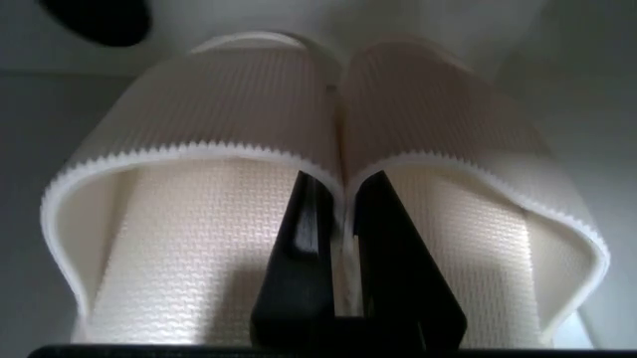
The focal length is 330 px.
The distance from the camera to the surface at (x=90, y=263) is 0.12 m.
